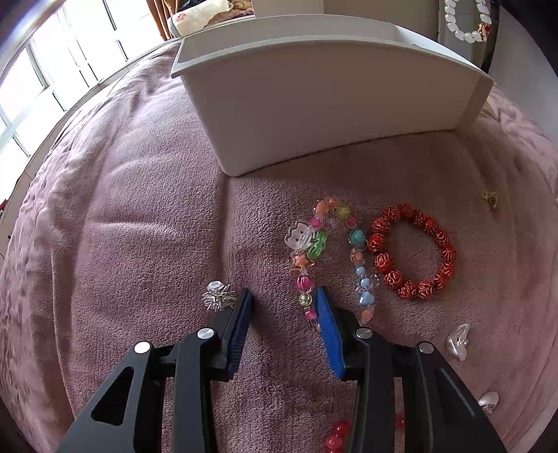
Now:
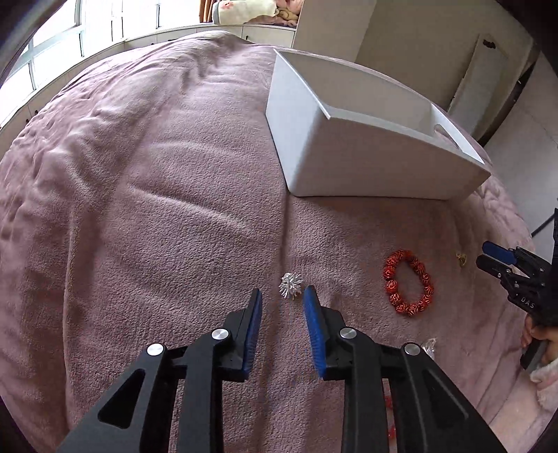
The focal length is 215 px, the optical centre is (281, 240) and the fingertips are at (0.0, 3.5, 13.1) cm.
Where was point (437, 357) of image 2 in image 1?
[473, 346]
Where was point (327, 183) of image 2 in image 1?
[258, 148]
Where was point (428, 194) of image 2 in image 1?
[422, 126]
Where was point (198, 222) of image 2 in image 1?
[130, 239]
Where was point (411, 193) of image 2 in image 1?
[394, 128]
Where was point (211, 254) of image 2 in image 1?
[141, 269]
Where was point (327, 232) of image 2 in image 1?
[272, 210]
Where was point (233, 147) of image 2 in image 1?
[166, 150]
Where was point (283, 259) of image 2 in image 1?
[220, 257]
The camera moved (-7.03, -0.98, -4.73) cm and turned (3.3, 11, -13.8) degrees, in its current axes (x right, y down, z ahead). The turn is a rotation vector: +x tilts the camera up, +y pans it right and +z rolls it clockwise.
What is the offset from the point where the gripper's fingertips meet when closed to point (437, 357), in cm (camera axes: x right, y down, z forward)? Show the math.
In image 1: (473, 346)
Lens distortion: too large to triangulate
Estimated depth: about 16.4 cm
Right of the camera: about 17.4 cm
Down from the camera: about 13.0 cm
Offset = (right, down, depth) - fingertips = (17.4, 13.0, 16.4) - (0.0, 3.5, 13.1) = (17.4, 9.5, 3.3) cm
Between the fingers? no
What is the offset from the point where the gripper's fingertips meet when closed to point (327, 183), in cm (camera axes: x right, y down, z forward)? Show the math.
In image 1: (258, 148)
Lens distortion: small
With the camera's turn undone = (258, 148) rotated by (-3.3, -11, 13.8) degrees = (238, 152)
Parallax in x = 238 - 327 = -89 px
Pixels from centre = 238 - 281 = -43 px
Depth = (focal length * move right - pixels from centre * move ahead) / parallax = (215 * (-7.03) - (-43) * (-4.73)) / (-89) = (-1511.45 - 203.39) / (-89) = -1714.84 / (-89) = 19.3 cm
Right of the camera: about 4.3 cm
Down from the camera: about -5.3 cm
Offset = (right, down, depth) - fingertips = (4.3, -5.3, 19.3) - (0.0, 3.5, 13.1) = (4.3, -8.8, 6.2) cm
Between the fingers? no
